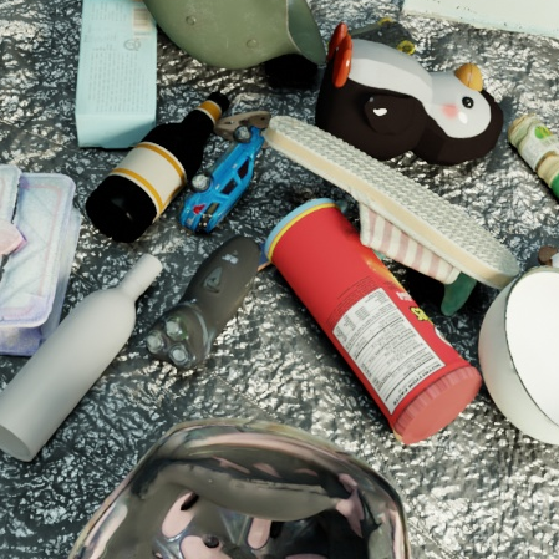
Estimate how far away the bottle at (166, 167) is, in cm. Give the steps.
Opposite edges: (223, 94), (100, 232)
Physical size parallel to the image plane ≈ 17.6 cm
Apparent size = √((223 − 100)² + (232 − 94)²) = 185 px
Focal length ≈ 1140 px
Distance from the camera = focal length × physical size / apparent size = 1140 × 17.6 / 185 = 108.5 cm
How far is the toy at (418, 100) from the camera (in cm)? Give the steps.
Opposite edges: (321, 79), (500, 134)
Physical size parallel to the image plane ≈ 18.7 cm
Apparent size = √((500 − 321)² + (134 − 79)²) = 187 px
Distance from the camera = focal length × physical size / apparent size = 1140 × 18.7 / 187 = 114.0 cm
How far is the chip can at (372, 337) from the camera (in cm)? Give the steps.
Opposite edges: (280, 219), (452, 420)
Physical size parallel to the image plane ≈ 23.0 cm
Apparent size = √((452 − 280)² + (420 − 219)²) = 265 px
Distance from the camera = focal length × physical size / apparent size = 1140 × 23.0 / 265 = 98.9 cm
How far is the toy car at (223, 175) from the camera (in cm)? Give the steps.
Opposite edges: (261, 129), (184, 227)
Physical size parallel to the image plane ≈ 11.8 cm
Apparent size = √((261 − 184)² + (227 − 129)²) = 125 px
Distance from the camera = focal length × physical size / apparent size = 1140 × 11.8 / 125 = 107.6 cm
